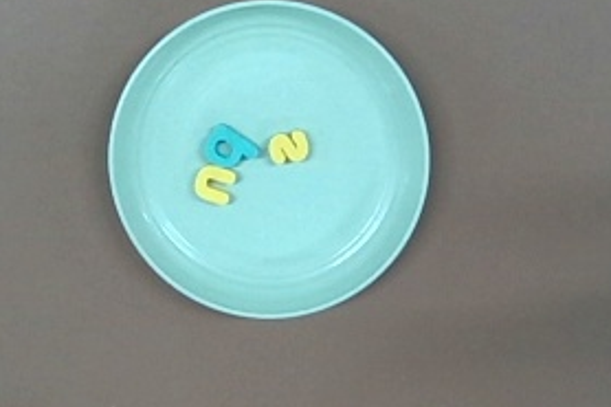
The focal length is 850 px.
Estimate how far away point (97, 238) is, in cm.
56.4
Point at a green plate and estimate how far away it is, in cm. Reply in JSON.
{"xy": [267, 262], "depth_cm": 56.3}
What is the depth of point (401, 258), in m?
0.567
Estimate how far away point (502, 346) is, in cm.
58.3
